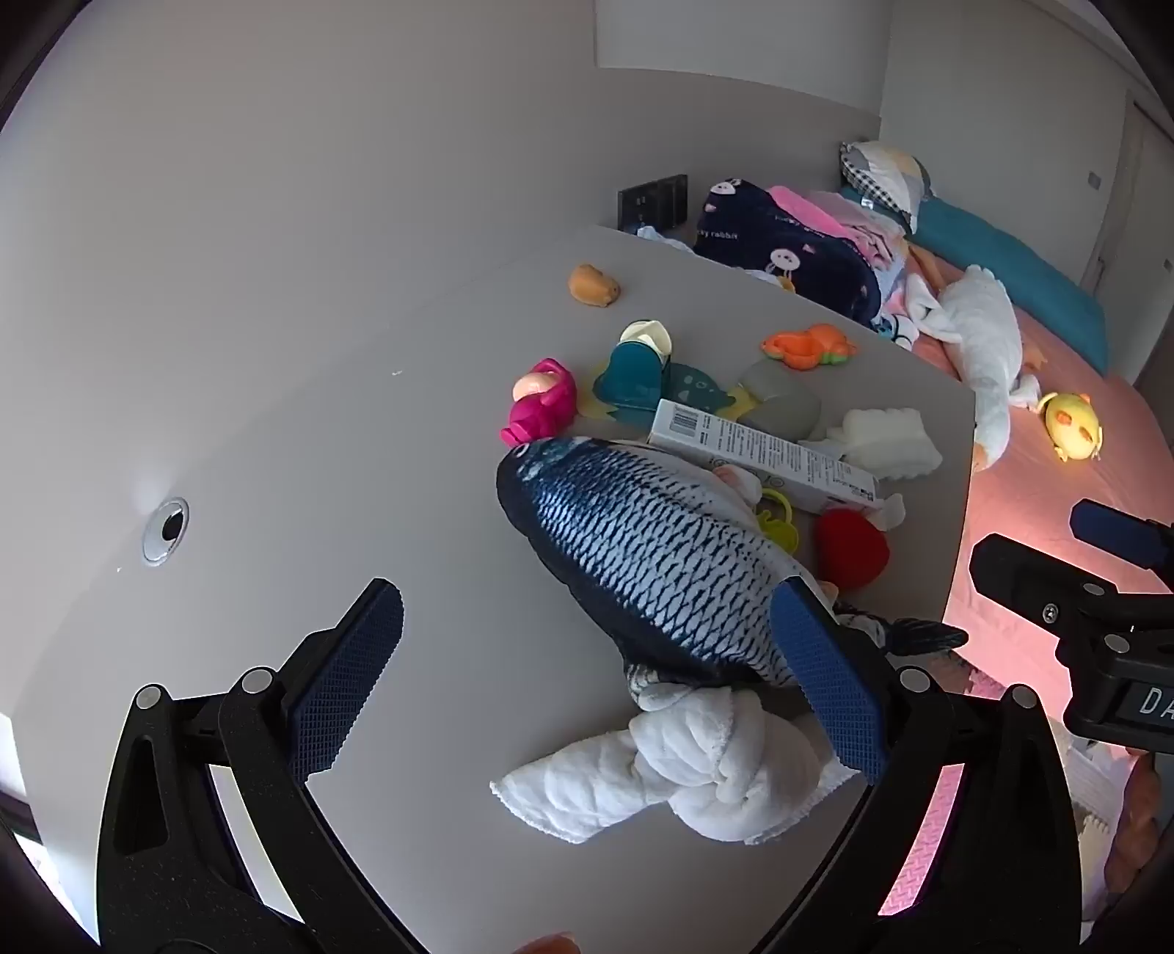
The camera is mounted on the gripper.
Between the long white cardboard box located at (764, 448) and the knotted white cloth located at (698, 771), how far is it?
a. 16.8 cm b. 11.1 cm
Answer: a.
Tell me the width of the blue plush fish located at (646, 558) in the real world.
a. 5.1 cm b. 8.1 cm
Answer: b.
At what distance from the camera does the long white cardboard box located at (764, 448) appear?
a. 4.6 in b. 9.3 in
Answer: b.
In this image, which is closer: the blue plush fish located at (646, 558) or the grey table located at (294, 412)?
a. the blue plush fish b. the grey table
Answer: a.
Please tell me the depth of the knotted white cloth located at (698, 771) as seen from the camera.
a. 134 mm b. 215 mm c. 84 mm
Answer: a.
